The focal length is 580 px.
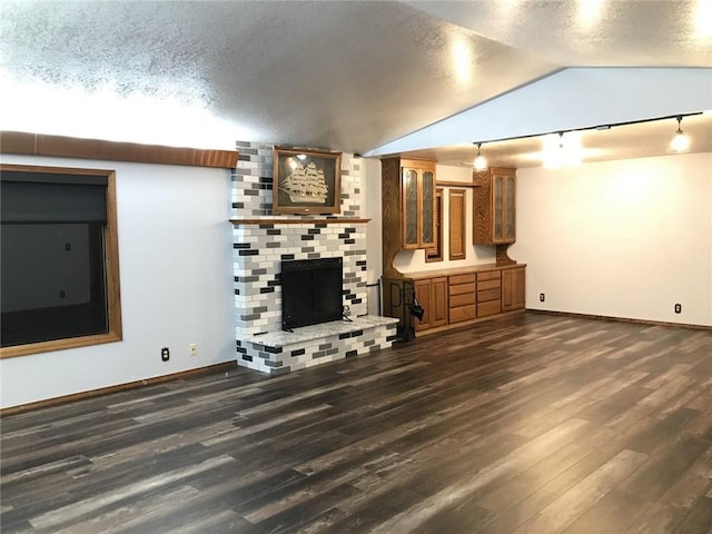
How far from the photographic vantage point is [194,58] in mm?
3738

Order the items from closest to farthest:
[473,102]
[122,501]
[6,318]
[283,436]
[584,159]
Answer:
[122,501] → [283,436] → [6,318] → [473,102] → [584,159]

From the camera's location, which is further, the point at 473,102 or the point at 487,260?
the point at 487,260

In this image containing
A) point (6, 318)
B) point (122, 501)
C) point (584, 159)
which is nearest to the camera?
point (122, 501)

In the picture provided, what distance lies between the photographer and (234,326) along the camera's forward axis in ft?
19.3

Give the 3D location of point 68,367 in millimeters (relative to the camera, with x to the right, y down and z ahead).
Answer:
(-2357, 825, 4758)

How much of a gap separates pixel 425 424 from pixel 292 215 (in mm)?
2884

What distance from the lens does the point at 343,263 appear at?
666 centimetres

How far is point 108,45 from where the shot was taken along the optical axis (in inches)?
134

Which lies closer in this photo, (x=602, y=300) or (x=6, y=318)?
(x=6, y=318)

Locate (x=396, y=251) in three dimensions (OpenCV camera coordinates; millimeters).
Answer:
(512, -189, 7312)

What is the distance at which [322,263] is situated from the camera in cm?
642

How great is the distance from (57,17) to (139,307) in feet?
8.97

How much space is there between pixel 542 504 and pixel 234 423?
223cm

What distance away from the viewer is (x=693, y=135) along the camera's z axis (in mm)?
5785

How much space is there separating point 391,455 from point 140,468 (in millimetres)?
1491

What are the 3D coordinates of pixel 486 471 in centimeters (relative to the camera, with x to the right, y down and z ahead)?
(74, 116, 330)

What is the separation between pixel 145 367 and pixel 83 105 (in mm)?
2302

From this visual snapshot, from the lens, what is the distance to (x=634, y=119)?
483 centimetres

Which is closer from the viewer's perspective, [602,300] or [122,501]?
[122,501]

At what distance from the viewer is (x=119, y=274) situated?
5031 millimetres

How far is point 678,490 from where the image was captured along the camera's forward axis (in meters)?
3.02

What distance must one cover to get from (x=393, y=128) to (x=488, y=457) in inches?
146
